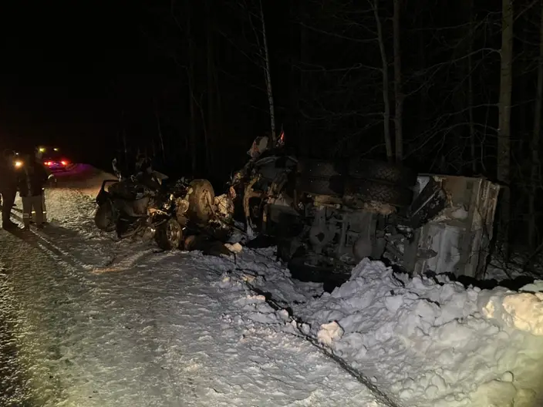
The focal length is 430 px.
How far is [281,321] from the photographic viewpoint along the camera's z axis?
5.23 metres

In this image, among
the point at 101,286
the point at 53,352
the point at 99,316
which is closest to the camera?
the point at 53,352

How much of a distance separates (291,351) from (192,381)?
1104 millimetres

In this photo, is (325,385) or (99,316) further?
(99,316)

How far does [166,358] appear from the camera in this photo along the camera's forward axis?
14.8 feet

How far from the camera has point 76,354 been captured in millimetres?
4583

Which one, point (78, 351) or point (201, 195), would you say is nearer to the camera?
point (78, 351)

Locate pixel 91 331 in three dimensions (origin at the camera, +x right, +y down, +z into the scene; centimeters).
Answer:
(-215, 153, 509)

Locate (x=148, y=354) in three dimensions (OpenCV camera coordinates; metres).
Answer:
(-1.32, 1.63, 4.59)

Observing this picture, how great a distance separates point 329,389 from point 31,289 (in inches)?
192

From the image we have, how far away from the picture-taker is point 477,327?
405 centimetres

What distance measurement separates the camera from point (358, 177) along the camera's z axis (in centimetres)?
675

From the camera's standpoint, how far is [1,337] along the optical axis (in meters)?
5.00

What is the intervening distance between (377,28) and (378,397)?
967cm

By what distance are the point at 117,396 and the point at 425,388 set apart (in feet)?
9.14

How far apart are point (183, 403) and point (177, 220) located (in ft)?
17.6

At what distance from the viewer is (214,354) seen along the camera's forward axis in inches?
180

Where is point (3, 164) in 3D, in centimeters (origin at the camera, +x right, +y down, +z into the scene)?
(-689, -100, 1094)

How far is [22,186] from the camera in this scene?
10.00 m

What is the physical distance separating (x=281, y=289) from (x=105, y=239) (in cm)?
460

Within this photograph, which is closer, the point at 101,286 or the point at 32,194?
the point at 101,286

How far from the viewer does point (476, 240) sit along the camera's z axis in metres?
5.94

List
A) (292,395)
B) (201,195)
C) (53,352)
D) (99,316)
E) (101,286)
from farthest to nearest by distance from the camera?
(201,195), (101,286), (99,316), (53,352), (292,395)
